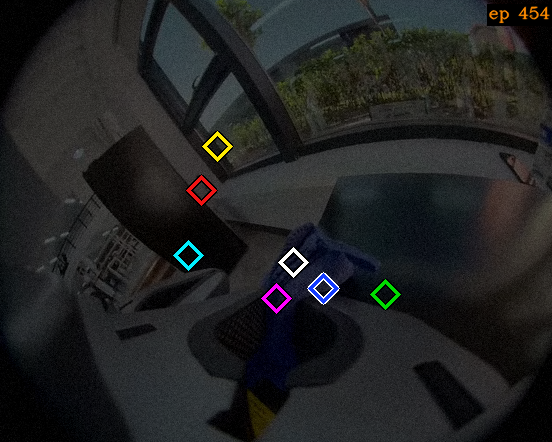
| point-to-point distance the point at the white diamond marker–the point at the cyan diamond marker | 866 millimeters |
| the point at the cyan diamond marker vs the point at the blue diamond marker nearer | the point at the blue diamond marker |
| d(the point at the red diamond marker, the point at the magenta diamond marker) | 1386 millimeters |
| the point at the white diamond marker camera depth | 91 millimeters |
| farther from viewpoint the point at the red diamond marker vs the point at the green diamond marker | the point at the red diamond marker |
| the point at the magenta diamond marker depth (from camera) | 85 millimeters |
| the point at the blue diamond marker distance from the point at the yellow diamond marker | 1456 millimeters |
